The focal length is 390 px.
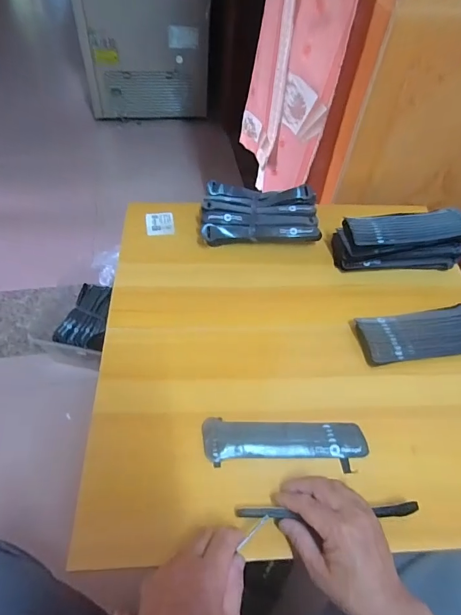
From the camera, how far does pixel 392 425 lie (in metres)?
0.707

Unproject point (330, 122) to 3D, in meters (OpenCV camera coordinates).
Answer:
(0.201, -0.373, 0.794)

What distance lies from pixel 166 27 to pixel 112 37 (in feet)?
0.713

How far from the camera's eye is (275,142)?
876mm

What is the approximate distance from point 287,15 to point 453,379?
0.697m

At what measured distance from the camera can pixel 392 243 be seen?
2.126ft

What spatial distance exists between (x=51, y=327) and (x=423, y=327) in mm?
982

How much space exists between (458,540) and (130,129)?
6.385ft

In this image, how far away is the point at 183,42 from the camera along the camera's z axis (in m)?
1.603

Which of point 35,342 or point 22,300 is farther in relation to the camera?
point 22,300

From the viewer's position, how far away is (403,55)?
62.1 centimetres

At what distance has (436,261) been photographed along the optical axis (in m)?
0.676

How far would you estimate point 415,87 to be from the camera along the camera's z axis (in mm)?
671

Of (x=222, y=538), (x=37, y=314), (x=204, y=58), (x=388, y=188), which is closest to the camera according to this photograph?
(x=222, y=538)

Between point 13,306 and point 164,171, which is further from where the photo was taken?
point 164,171

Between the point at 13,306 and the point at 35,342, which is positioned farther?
the point at 13,306

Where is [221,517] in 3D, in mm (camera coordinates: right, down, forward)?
(-10, 233, 438)

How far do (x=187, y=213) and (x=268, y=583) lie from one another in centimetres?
74.8

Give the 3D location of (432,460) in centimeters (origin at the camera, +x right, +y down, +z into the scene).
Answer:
(33.7, 25.5, 65.9)

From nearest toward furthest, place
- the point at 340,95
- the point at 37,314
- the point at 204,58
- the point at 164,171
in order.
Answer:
the point at 340,95 → the point at 37,314 → the point at 204,58 → the point at 164,171

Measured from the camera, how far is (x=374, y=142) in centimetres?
74.4

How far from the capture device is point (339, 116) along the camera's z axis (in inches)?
30.21

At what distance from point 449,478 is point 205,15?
5.701 ft
